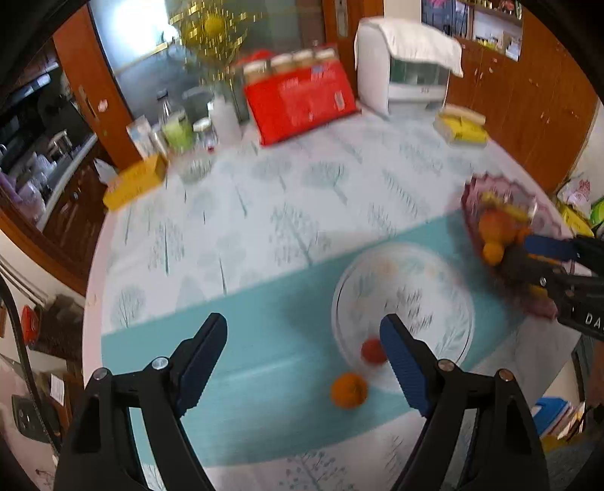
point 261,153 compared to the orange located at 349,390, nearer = the orange located at 349,390
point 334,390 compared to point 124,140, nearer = point 334,390
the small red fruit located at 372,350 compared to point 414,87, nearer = the small red fruit located at 372,350
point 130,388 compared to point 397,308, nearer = point 130,388
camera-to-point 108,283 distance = 34.6 cm
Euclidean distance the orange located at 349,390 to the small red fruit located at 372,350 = 5.0 cm
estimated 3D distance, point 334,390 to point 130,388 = 20.2 cm
